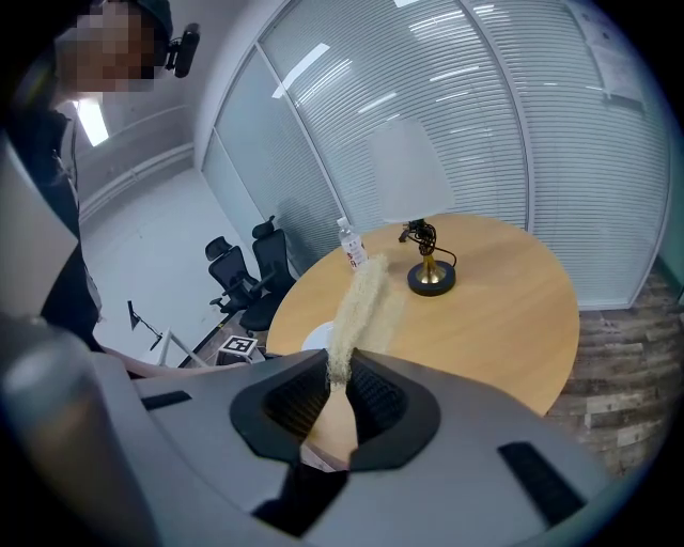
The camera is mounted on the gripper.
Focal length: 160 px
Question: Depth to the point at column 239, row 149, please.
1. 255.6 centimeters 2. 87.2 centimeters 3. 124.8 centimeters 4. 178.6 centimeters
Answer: 3

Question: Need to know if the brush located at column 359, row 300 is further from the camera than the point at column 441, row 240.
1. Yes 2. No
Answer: 2

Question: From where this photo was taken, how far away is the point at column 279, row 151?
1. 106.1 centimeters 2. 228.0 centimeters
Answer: 1

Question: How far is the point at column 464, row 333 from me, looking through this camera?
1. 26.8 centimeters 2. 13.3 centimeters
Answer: 1

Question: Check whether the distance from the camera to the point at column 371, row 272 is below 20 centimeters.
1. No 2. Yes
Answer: 2

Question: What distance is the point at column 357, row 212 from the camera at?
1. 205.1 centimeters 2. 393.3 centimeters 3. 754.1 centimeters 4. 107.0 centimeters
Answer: 4

